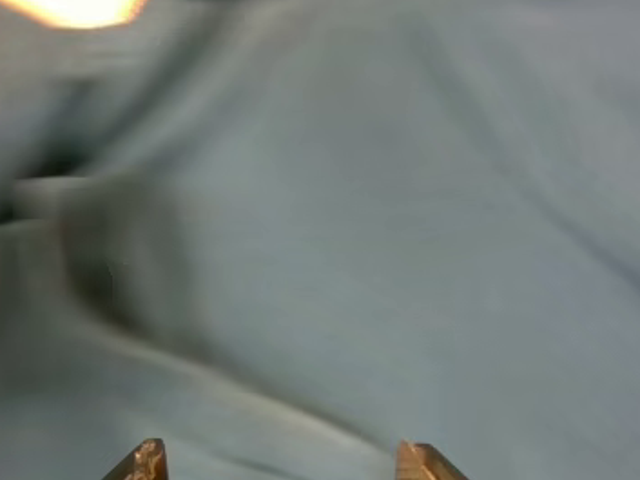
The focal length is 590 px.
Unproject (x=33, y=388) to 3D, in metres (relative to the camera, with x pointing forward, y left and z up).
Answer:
(0.174, 0.087, -0.045)

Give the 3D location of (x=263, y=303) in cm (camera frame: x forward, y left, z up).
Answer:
(20.0, 1.9, -2.2)

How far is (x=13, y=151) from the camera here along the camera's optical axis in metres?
0.192

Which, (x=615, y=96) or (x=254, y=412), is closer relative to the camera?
(x=254, y=412)

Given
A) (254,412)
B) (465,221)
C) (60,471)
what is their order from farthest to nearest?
(465,221)
(254,412)
(60,471)

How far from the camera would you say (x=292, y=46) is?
0.755 ft

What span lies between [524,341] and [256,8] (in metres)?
0.161

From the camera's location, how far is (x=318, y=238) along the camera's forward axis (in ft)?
0.683

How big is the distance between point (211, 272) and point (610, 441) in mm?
145

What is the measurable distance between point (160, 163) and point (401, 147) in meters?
0.089

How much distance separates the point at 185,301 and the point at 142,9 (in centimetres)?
11.8

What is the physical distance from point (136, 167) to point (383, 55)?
0.104 m

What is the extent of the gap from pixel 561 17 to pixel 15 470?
0.253 m

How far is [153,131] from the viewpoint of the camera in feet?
0.700

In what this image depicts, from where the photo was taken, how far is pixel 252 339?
0.642 ft

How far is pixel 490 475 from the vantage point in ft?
0.623

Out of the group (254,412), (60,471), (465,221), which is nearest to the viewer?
(60,471)

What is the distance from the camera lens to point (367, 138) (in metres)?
0.221

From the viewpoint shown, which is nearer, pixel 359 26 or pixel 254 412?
pixel 254 412

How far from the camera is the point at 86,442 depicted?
0.171m

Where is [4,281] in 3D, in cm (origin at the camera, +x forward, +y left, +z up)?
(18.2, 10.0, -1.3)

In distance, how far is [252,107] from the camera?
0.725 feet

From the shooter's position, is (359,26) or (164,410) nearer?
(164,410)
